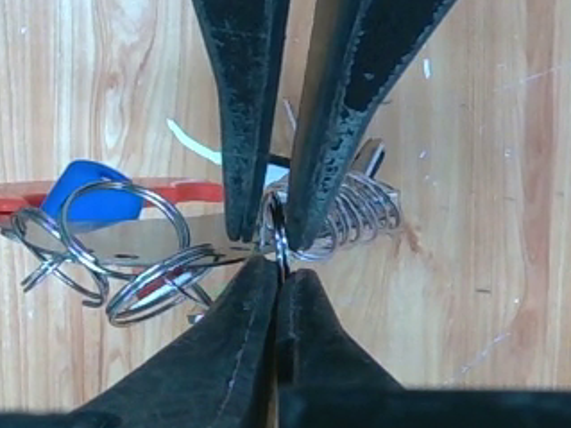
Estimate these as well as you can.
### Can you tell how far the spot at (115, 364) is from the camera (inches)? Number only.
13.3

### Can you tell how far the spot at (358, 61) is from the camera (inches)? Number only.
4.2

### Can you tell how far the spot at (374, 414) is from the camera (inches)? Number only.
1.3

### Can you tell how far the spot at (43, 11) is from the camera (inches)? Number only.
12.5

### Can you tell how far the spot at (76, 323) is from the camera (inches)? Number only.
13.1

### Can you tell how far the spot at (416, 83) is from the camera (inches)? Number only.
13.4

